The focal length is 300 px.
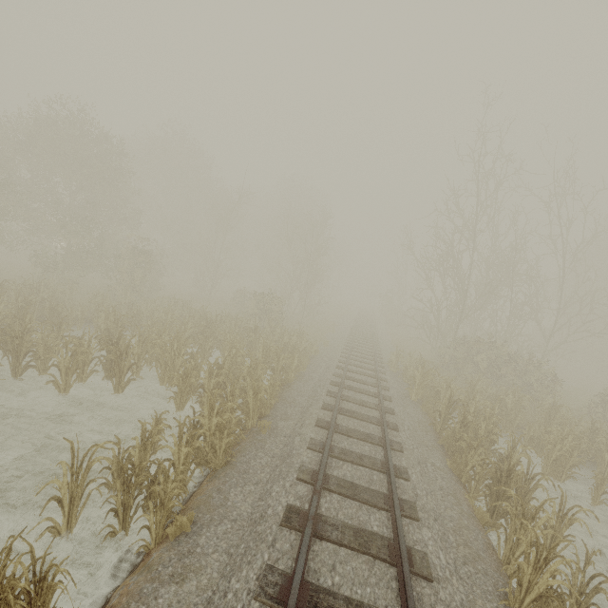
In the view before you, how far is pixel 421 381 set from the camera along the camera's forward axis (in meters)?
12.9

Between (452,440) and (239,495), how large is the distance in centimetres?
719

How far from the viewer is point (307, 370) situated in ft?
46.1

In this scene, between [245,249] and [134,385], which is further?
[245,249]

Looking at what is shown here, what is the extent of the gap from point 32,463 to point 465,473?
10.4 m

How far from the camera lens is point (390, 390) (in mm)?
13180

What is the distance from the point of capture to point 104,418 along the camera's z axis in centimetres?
851

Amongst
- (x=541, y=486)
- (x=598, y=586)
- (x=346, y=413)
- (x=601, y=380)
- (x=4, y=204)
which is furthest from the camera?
(x=601, y=380)

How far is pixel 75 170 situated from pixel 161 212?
16.5 metres

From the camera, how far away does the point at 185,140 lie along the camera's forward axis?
3266 centimetres

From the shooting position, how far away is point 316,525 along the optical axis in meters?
5.20

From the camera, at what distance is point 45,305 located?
13750 mm

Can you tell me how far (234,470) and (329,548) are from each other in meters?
2.48

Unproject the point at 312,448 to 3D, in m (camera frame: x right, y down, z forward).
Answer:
(0.20, 3.57, 7.48)

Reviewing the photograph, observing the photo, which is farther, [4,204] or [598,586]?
[4,204]

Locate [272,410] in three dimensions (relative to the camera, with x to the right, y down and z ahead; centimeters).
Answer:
(-100, 336, 955)

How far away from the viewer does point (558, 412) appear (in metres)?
12.8

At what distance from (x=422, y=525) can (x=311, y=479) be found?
2.25 m

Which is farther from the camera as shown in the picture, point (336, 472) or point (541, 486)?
point (541, 486)

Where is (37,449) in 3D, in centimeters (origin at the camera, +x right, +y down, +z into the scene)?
(-606, 332, 692)

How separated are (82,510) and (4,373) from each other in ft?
23.9

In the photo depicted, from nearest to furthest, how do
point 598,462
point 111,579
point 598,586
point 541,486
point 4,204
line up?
point 111,579 → point 598,586 → point 541,486 → point 598,462 → point 4,204
